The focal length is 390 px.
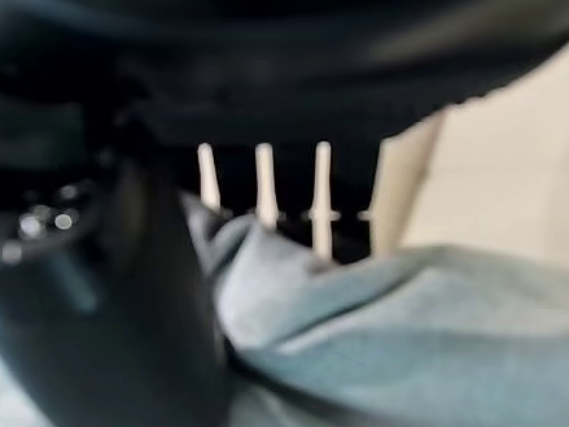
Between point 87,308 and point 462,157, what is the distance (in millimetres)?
486

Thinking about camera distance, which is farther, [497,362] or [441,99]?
[497,362]

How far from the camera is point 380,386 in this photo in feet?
0.363

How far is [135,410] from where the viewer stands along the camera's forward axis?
0.274 ft

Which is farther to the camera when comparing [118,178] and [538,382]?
[538,382]

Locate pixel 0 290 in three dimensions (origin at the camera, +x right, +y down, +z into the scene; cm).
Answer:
(-4.7, 1.3, 6.5)

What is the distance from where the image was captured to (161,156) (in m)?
0.076

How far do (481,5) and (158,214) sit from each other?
6.3 cm

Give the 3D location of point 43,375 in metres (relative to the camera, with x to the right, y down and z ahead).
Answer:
(-0.047, 0.031, 0.075)

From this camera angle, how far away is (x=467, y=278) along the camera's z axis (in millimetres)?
122

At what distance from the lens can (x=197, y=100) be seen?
0.062 m

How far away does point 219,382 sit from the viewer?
100 mm

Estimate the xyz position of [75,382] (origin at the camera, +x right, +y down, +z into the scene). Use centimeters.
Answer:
(-4.1, 3.3, 7.6)

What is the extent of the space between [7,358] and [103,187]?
41 millimetres

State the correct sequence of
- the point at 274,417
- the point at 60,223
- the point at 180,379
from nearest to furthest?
the point at 60,223 → the point at 180,379 → the point at 274,417

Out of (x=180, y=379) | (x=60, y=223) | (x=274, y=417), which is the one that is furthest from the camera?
(x=274, y=417)

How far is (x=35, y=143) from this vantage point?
0.061 metres

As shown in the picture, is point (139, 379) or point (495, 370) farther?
point (495, 370)

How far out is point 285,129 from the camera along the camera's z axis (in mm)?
74

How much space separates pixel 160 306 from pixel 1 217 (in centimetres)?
3.2

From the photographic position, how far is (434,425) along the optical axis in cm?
11.3

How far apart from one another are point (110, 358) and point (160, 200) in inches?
1.25
